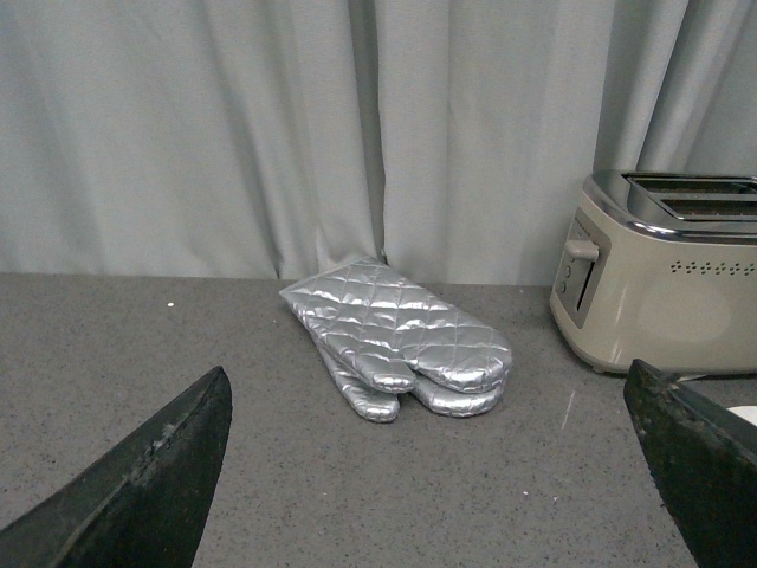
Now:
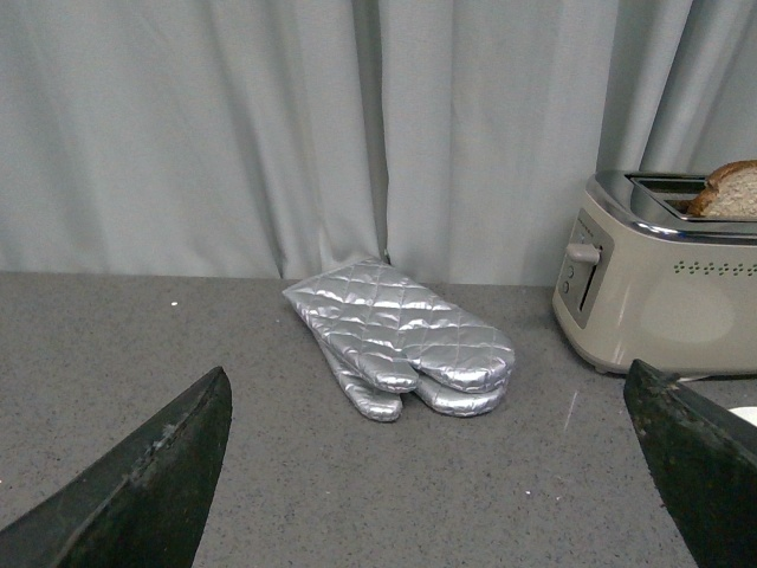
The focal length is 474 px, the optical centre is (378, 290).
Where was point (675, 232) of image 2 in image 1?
[672, 232]
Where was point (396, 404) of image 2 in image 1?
[393, 404]
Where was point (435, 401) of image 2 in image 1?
[433, 402]
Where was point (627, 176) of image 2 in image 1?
[624, 176]
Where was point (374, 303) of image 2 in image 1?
[371, 303]
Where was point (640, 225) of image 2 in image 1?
[637, 225]
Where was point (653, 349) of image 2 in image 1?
[651, 349]
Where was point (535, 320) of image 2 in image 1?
[532, 319]
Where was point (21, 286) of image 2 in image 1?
[17, 288]
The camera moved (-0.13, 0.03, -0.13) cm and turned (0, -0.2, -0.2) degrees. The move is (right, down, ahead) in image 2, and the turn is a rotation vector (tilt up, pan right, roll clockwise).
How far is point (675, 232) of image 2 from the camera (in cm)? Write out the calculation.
Same point in image 1: (672, 232)
Lens distortion: small
Without the rotation = (672, 232) rotated by (0, 0.2, 0.2) degrees = (674, 233)
Parallax in x = 674 - 675 = -1 px, too small to triangulate
Estimated depth ≈ 41.3 cm
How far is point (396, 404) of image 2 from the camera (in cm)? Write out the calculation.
Same point in image 1: (393, 404)
Lens distortion: small
Without the rotation = (393, 404) rotated by (0, 0.2, 0.2) degrees = (394, 404)
Parallax in x = 394 - 396 = -2 px, too small to triangulate
Estimated depth ≈ 45.7 cm
